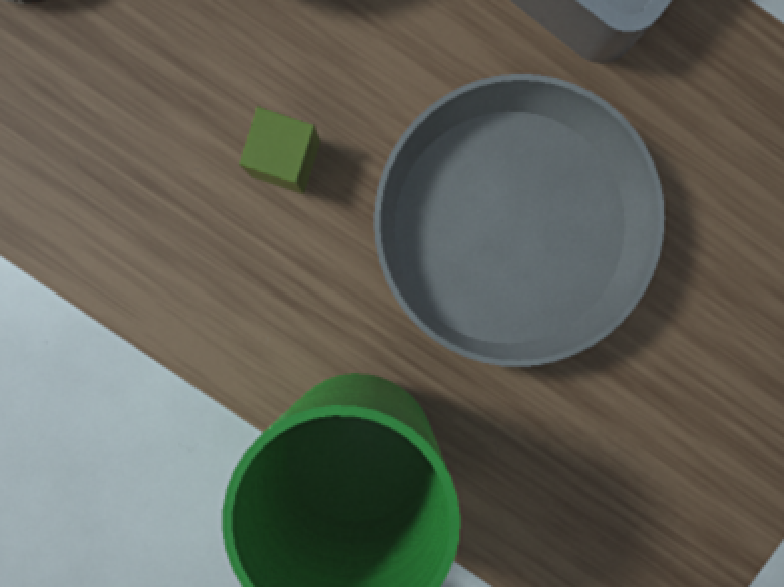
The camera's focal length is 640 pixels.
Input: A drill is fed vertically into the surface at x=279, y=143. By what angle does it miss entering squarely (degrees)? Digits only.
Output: 0
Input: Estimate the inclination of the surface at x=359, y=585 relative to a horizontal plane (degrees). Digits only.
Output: 90
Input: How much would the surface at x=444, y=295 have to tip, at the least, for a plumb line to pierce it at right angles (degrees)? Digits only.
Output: 0
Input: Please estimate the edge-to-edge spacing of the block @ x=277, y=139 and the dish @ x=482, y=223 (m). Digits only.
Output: 0.033
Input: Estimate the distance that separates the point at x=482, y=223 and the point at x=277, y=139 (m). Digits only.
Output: 0.095
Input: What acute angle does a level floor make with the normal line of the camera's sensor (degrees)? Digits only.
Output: 88
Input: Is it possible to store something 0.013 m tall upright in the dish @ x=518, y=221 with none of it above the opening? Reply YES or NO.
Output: YES
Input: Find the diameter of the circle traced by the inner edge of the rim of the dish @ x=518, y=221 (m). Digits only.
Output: 0.115
